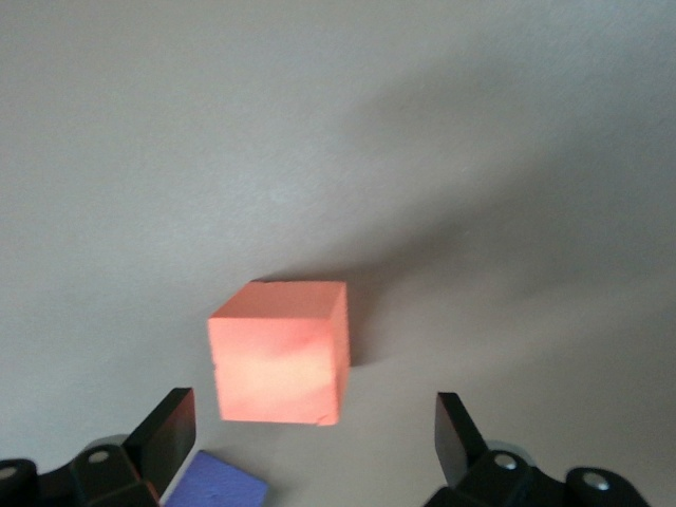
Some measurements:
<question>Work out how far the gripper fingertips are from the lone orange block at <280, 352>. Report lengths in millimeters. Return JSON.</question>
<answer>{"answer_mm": 46}</answer>
